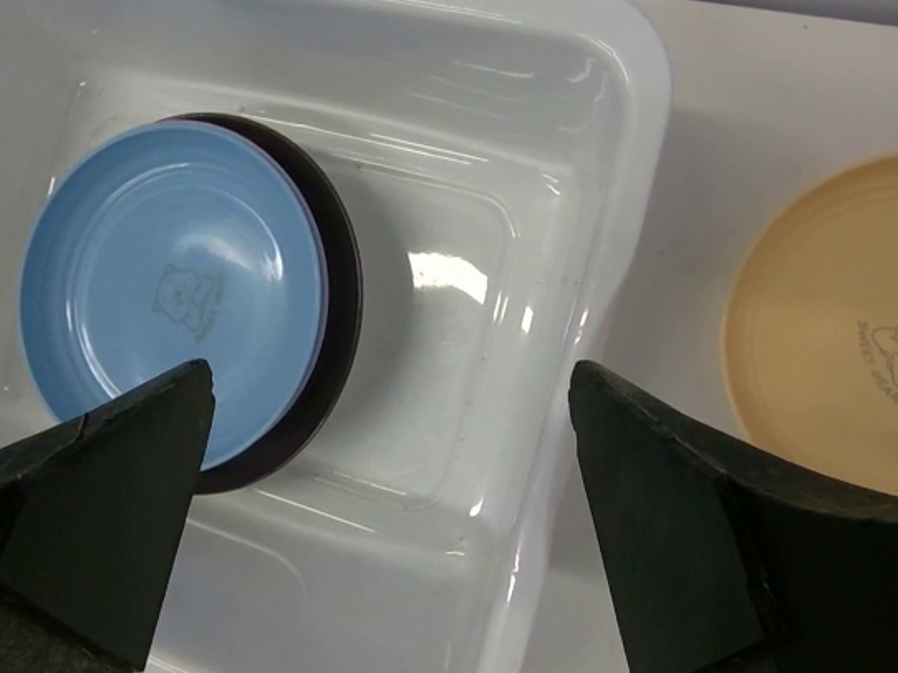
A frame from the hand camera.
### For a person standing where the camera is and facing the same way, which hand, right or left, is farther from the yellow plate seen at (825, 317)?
left

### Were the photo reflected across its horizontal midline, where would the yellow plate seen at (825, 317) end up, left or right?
right

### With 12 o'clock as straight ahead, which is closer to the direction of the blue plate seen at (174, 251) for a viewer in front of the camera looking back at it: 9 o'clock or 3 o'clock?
3 o'clock

